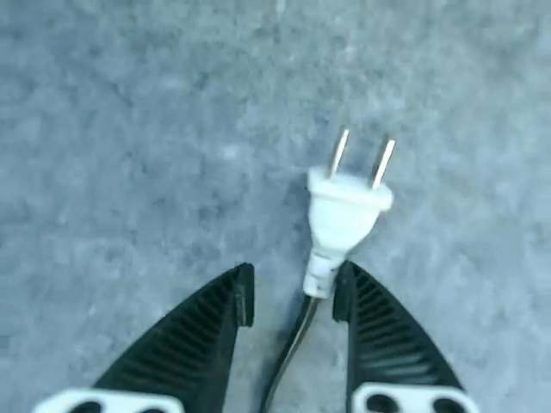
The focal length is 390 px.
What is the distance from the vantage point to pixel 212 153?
11.3cm

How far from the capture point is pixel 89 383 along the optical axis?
5.47 inches

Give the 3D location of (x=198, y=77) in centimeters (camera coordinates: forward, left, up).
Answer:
(10.7, 2.4, 3.6)

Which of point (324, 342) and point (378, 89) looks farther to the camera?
point (324, 342)

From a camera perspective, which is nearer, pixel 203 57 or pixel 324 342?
pixel 203 57

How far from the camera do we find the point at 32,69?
4.21 inches

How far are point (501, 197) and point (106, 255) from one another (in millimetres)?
123

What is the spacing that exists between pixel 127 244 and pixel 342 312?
0.227 ft

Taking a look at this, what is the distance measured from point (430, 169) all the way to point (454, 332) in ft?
0.185

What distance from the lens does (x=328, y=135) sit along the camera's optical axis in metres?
0.111

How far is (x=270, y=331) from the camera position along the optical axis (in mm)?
131

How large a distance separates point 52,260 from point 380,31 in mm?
120

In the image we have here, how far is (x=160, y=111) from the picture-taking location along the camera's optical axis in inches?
4.32

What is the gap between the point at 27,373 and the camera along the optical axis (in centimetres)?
13.8

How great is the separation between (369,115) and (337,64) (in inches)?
0.65

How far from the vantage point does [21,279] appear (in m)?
0.127

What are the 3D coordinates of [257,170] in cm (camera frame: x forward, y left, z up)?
(11.5, 0.8, 1.1)

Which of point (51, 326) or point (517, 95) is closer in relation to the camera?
point (517, 95)

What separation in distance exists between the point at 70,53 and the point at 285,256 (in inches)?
3.30

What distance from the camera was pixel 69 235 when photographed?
0.399ft

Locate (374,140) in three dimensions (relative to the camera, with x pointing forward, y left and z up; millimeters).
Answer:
(111, -25, 19)
